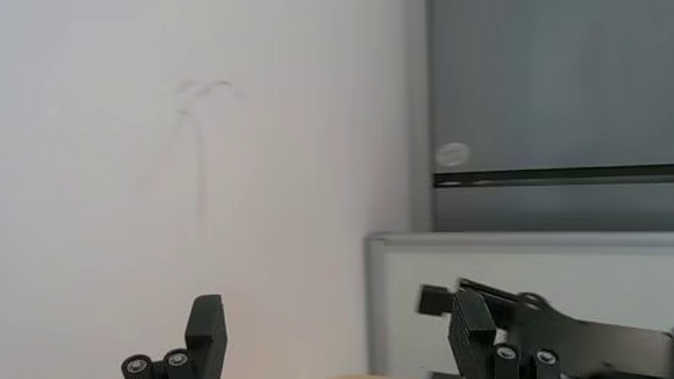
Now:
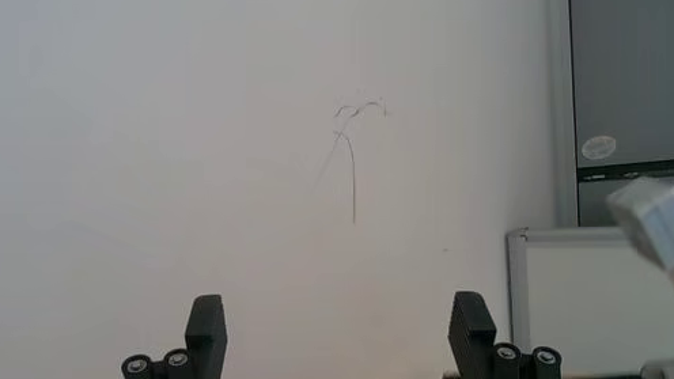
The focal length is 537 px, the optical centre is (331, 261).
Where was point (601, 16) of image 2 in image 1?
[458, 25]
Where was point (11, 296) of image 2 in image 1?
out of view
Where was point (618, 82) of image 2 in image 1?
[472, 91]
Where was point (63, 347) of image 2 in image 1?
out of view
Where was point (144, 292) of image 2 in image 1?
out of view
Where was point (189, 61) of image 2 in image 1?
out of view
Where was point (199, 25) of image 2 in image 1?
out of view
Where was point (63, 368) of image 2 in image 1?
out of view
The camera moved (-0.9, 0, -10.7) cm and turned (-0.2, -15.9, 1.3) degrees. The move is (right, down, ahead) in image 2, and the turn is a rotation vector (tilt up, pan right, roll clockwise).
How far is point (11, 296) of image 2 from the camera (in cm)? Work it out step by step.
Same point in image 1: out of view, so can't triangulate
Depth by eye ≈ 35.9 cm
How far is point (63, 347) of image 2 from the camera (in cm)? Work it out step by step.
Same point in image 1: out of view, so can't triangulate
Depth by eye ≈ 38.9 cm
